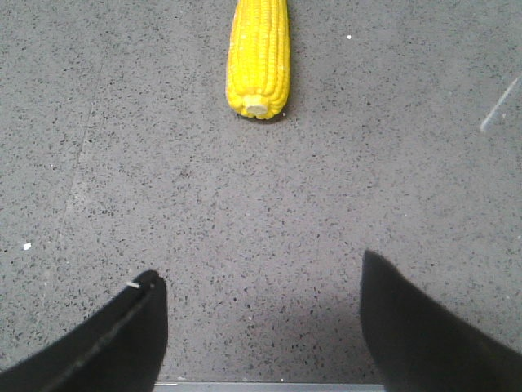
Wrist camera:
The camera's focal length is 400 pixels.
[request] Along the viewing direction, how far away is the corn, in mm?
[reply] Maybe 311 mm.
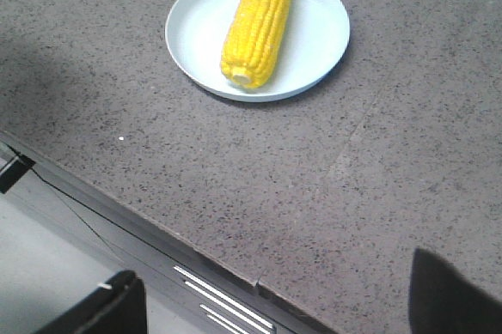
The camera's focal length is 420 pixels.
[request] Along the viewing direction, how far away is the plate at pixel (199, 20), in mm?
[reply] Maybe 453 mm.
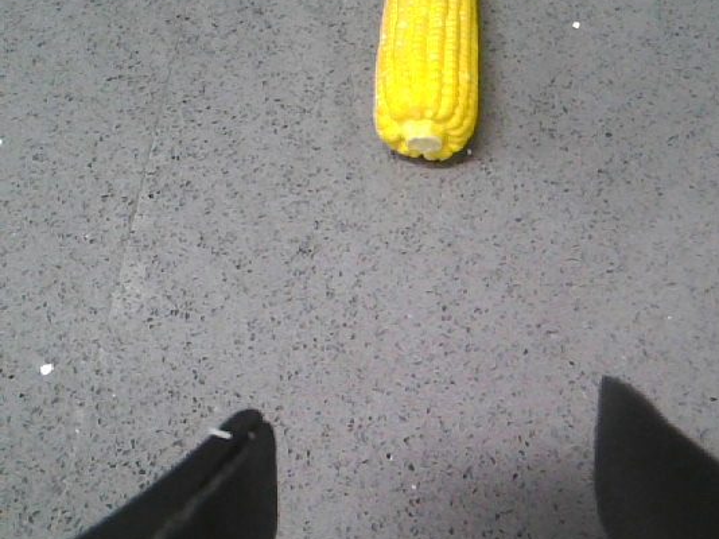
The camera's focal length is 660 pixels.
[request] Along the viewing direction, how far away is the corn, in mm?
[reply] Maybe 307 mm.
